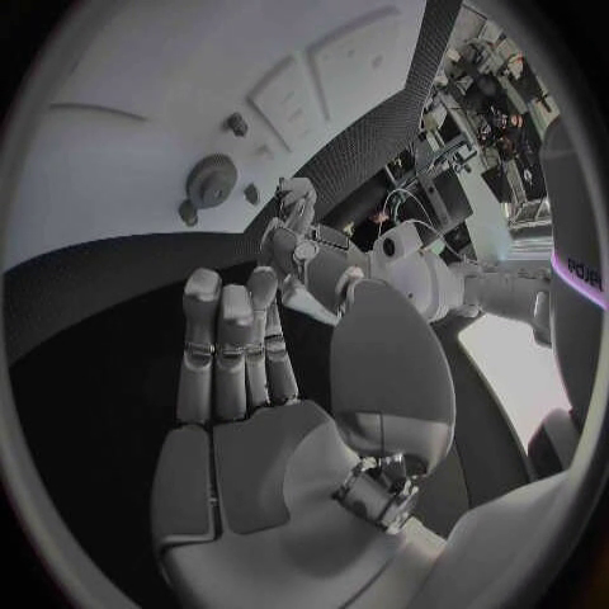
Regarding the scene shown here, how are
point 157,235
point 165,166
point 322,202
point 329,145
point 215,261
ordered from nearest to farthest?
point 165,166
point 157,235
point 329,145
point 215,261
point 322,202

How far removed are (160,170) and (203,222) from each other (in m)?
0.113

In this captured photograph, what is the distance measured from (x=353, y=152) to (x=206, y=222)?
0.331 meters

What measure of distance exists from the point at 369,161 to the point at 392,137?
92 millimetres

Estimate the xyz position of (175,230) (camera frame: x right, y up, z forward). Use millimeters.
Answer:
(-164, 78, 184)

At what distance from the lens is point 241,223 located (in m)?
0.305

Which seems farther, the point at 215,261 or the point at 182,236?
the point at 215,261

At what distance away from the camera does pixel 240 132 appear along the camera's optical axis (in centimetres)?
11.8

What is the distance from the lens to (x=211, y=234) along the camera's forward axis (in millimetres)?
264

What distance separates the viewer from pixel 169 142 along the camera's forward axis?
9.2 cm

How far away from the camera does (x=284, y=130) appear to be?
6.35 inches

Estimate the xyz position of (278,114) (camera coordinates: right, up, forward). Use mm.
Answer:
(-22, 157, 136)

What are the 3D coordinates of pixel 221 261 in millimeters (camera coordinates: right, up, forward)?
(-195, 83, 395)

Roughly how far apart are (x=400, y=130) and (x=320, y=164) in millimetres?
260

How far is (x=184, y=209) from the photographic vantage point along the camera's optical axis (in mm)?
159

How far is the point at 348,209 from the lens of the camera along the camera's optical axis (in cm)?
127.1

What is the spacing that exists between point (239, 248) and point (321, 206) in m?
0.305

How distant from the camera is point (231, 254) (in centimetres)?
40.4

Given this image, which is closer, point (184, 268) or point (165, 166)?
point (165, 166)

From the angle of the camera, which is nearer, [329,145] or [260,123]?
[260,123]

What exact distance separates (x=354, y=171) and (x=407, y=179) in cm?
81.6

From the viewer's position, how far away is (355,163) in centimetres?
37.5

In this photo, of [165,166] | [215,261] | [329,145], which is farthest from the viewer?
[215,261]
